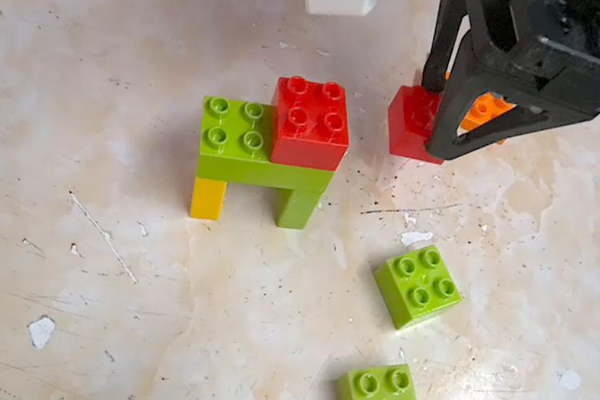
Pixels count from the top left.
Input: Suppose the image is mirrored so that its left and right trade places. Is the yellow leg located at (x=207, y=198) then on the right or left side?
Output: right
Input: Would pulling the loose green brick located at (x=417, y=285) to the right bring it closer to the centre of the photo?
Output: no
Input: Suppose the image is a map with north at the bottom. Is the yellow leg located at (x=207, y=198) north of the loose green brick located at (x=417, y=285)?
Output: no
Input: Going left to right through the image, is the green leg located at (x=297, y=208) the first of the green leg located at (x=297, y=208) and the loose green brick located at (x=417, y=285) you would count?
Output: yes
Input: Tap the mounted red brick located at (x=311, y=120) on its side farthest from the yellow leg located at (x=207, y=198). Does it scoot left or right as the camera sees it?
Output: left
